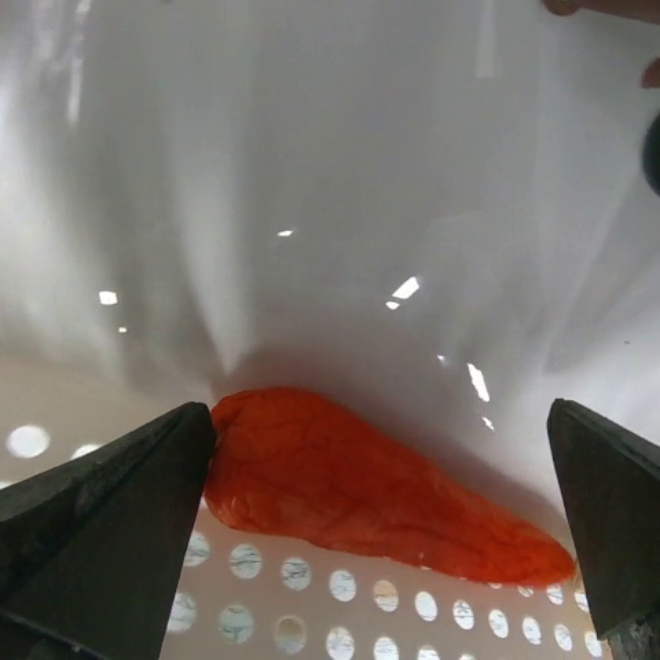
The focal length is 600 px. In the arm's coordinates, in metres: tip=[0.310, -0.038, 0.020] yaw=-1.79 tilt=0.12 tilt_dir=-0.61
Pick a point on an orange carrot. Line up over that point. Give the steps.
Orange carrot: pixel (314, 480)
Where the gripper would land: (377, 371)
Offset right in the picture ~ -0.017 m
Offset up in the picture ~ -0.008 m
Picture right, in the arm's axes = (cos(yaw), sin(yaw)) = (cos(-1.79), sin(-1.79)) = (-0.217, -0.976)
Picture up, in the arm's axes = (-sin(yaw), cos(yaw)) = (0.976, -0.217)
Move = offset right * picture right + offset up * picture up = -0.017 * (-0.217, -0.976) + (-0.008) * (0.976, -0.217) = (-0.004, 0.018) m
Target = tip + move = (0.310, -0.038) + (-0.004, 0.018) = (0.306, -0.020) m
Distance to move = sqrt((-0.004)**2 + 0.018**2) = 0.018 m
Lined up to begin with (within 0.02 m)? 0.018 < 0.02, so yes
